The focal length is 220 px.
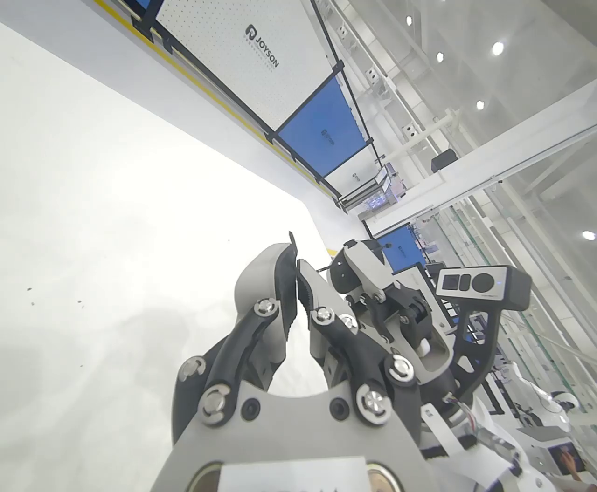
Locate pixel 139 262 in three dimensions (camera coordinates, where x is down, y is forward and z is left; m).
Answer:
(0.003, 0.224, 0.167)

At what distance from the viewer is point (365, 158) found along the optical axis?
9.911 feet

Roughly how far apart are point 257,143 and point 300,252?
202.0 cm

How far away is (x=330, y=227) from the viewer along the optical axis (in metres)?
2.736

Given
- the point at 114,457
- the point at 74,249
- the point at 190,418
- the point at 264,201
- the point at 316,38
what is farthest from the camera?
the point at 316,38

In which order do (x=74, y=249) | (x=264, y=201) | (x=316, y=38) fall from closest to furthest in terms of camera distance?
(x=74, y=249) → (x=264, y=201) → (x=316, y=38)

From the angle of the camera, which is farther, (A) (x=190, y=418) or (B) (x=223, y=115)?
(B) (x=223, y=115)

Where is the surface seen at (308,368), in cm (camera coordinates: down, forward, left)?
(19.0, 36.5, -2.4)

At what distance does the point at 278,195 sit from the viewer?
1.919 ft

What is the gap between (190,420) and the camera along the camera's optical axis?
6.3 cm

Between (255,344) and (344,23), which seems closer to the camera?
(255,344)

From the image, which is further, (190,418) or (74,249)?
(74,249)

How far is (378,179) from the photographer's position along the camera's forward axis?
10.156 ft

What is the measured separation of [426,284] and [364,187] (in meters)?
2.815

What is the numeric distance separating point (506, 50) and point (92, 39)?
4.297 meters

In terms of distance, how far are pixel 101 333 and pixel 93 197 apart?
0.141m

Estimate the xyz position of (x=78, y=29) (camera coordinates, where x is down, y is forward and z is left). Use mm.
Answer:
(-1250, 1058, 1178)

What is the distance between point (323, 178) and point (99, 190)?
10.519 ft

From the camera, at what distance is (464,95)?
3.421 m

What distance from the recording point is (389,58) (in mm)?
3977

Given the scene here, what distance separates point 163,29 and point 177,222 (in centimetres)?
224.6

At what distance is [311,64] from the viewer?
6.225ft

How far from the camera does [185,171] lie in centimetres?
34.0
